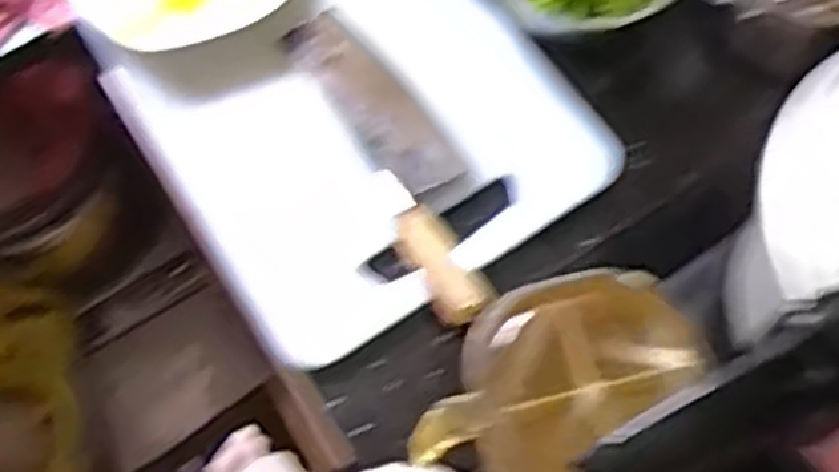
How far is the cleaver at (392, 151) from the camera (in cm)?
78.4
